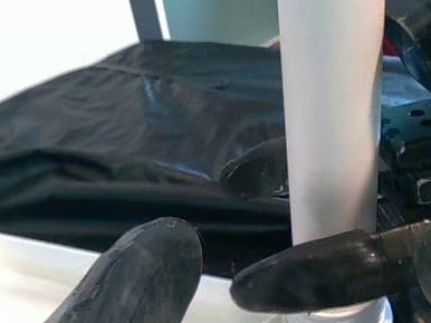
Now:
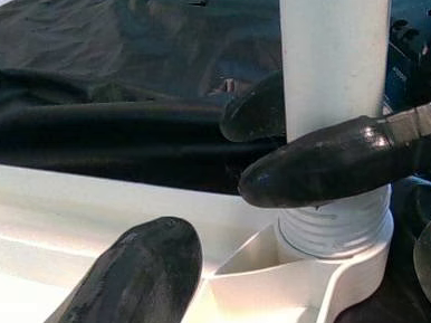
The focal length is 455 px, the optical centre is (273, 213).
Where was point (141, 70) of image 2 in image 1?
[163, 150]
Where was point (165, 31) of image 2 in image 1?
[187, 113]
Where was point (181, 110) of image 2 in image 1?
[198, 193]
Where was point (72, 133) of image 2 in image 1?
[97, 210]
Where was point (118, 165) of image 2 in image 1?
hidden
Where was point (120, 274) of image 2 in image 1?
on the gripper
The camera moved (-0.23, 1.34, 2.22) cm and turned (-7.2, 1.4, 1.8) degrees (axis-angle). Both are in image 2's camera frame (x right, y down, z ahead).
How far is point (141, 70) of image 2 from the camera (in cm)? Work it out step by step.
Same point in image 1: (163, 150)
Lens distortion: small
Corrected for the turn = (163, 150) rotated by (7.2, -1.4, -1.8) degrees = (145, 94)
Disparity in y = 94 - 70 = 24 px
Pixels from centre = 94 - 213 = -119 px
Depth = (focal length · move down - pixels from centre · move ahead) / disparity = (455 · 1.34 - (-119) · 2.22) / 24 = (609.7 - (-264.18)) / 24 = 873.88 / 24 = 36.4 cm
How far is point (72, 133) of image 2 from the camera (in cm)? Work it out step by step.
Same point in image 1: (97, 210)
Lens distortion: small
Corrected for the turn = (97, 210) rotated by (7.2, -1.4, -1.8) degrees = (82, 158)
Disparity in y = 158 - 133 = 25 px
Pixels from centre = 158 - 213 = -55 px
Depth = (focal length · move down - pixels from centre · move ahead) / disparity = (455 · 1.34 - (-55) · 2.22) / 25 = (609.7 - (-122.1)) / 25 = 731.8 / 25 = 29.3 cm
